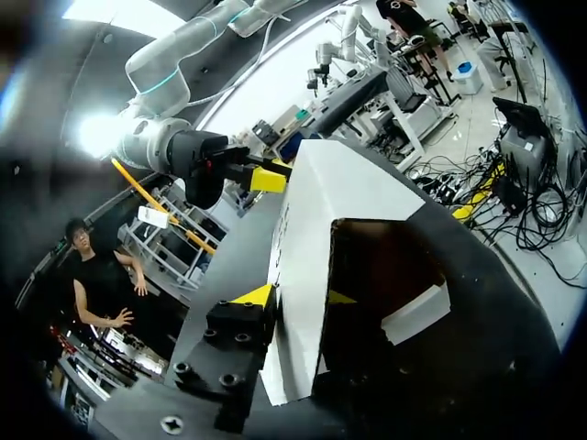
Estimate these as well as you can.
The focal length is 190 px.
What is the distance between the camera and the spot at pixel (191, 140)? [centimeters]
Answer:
22.1 cm.
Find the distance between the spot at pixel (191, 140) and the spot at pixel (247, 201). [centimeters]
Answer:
165.8 cm.
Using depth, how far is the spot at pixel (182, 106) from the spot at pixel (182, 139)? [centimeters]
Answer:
16.6 cm.
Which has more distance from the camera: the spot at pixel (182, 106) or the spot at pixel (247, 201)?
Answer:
The spot at pixel (247, 201).
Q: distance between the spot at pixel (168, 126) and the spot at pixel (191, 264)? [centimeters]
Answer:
326.5 cm.
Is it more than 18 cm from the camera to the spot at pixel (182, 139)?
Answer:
Yes.
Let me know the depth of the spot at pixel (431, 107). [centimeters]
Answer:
117.6 cm.
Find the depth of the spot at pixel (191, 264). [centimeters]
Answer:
291.1 cm.
